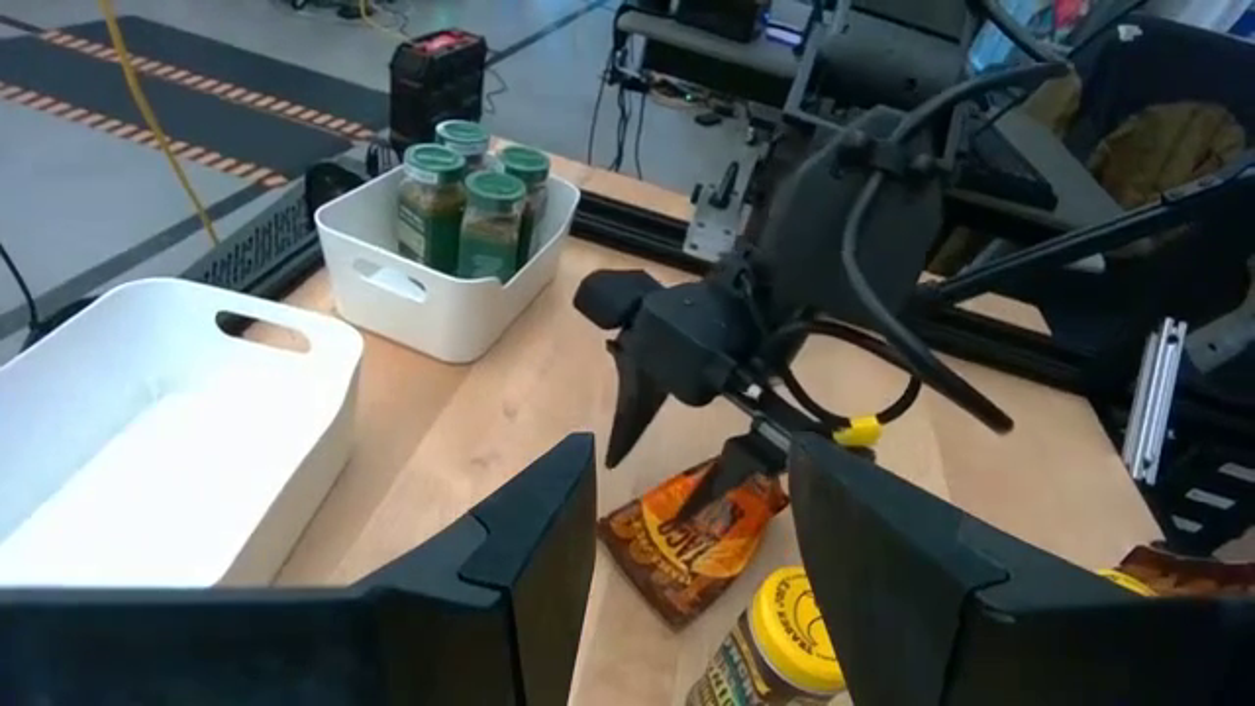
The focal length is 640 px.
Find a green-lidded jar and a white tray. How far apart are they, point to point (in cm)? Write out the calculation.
Green-lidded jar: pixel (428, 193), depth ≈ 47.6 cm
White tray: pixel (177, 424), depth ≈ 37.6 cm
Offset in the image plane ≈ 20.2 cm
Depth offset = 47.6 - 37.6 = 10.0 cm
Distance = sqrt(offset in the image plane^2 + depth offset^2) = sqrt(20.2^2 + 10.0^2) = 22.5 cm
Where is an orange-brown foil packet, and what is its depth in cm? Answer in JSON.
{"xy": [681, 559], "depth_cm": 36.5}
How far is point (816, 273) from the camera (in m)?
0.24
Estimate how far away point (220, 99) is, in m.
2.56
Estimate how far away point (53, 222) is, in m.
1.76
